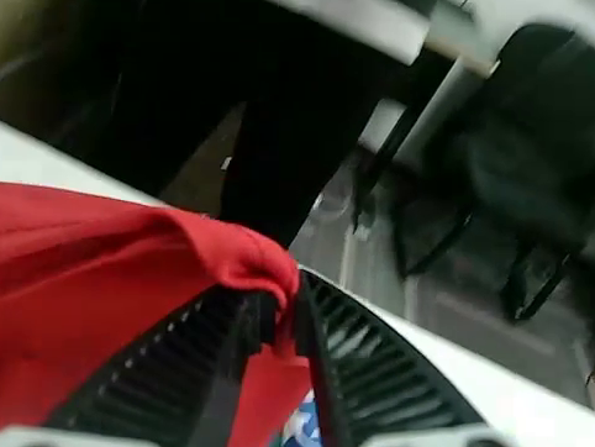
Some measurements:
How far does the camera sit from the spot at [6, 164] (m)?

about 0.496 m

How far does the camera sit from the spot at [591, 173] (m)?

about 1.649 m

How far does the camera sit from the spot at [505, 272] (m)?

about 1.883 m

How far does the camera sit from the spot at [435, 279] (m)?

about 1.694 m

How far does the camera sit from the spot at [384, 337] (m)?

about 0.108 m

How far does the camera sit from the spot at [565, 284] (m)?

about 1.991 m

